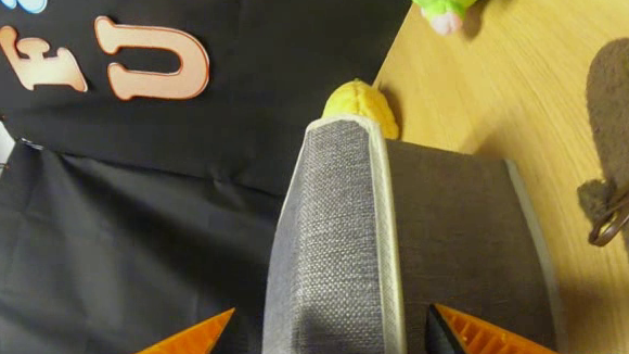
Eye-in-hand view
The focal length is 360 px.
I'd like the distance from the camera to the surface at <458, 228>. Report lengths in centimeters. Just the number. 19.0
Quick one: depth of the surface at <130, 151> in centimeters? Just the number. 109.4
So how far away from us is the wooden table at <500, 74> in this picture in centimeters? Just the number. 28.4
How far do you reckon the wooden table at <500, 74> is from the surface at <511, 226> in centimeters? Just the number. 17.3
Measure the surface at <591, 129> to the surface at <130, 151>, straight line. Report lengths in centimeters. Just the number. 122.2
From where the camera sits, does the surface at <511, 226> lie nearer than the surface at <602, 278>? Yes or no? no
